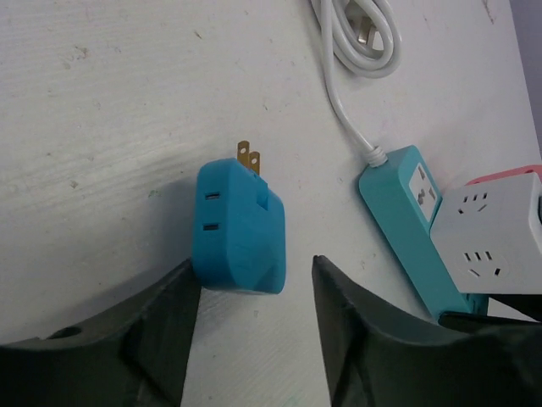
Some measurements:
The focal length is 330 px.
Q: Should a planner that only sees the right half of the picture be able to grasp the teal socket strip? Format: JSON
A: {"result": "yes"}
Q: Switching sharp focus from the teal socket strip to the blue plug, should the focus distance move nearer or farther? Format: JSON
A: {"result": "nearer"}
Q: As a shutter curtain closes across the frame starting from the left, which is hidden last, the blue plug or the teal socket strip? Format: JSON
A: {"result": "the teal socket strip"}
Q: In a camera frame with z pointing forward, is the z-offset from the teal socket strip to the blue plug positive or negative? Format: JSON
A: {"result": "negative"}
